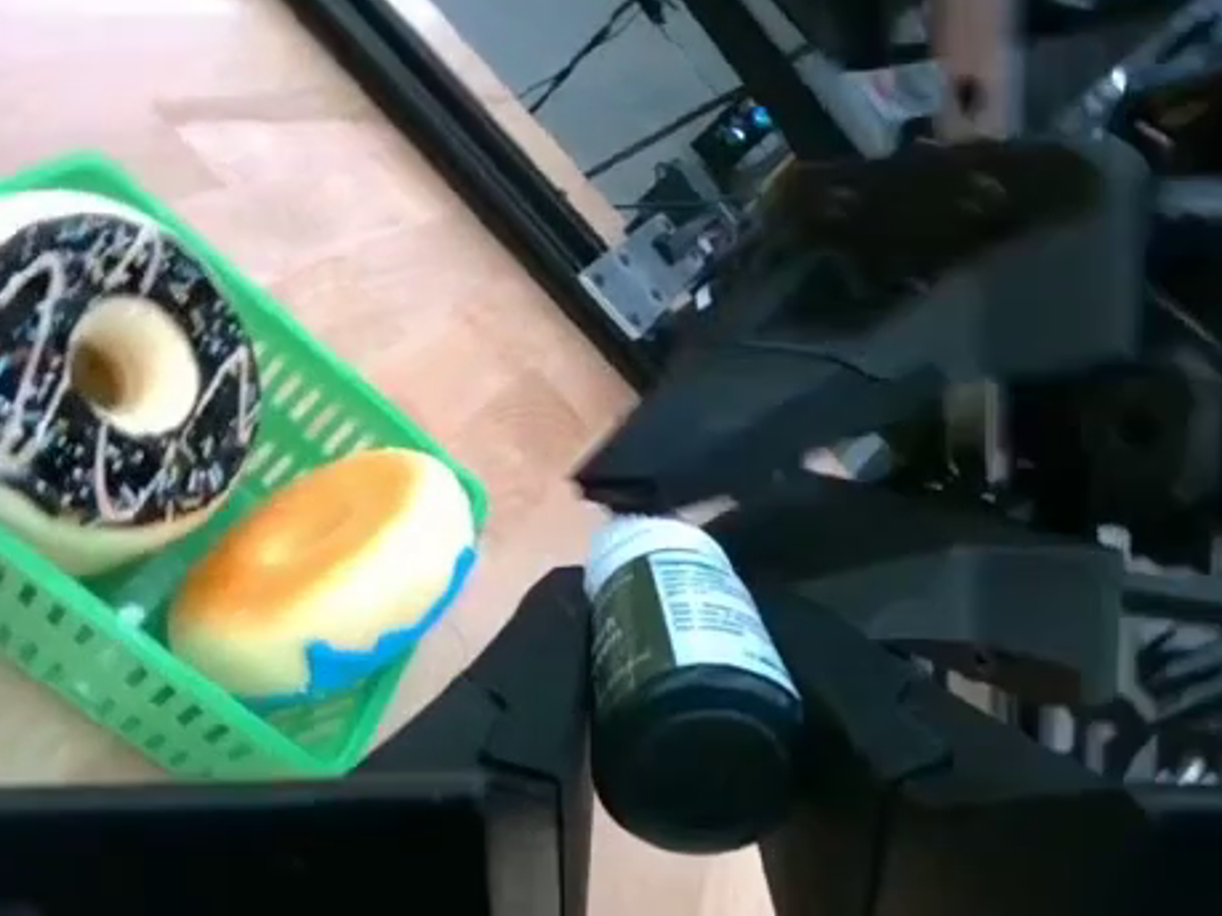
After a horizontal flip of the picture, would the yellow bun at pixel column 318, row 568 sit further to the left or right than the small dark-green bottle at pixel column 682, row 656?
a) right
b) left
a
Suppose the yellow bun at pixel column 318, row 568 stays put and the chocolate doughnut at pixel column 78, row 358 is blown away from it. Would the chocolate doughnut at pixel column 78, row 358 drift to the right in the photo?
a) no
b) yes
a
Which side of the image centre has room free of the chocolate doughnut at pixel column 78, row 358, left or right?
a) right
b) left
a
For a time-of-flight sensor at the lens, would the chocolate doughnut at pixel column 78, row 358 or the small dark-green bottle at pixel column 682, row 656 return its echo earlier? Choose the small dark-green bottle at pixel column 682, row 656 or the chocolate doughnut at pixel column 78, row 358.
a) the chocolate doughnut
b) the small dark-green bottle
b
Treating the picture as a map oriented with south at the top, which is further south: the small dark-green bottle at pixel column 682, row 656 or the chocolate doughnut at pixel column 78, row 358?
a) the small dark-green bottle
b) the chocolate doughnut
b
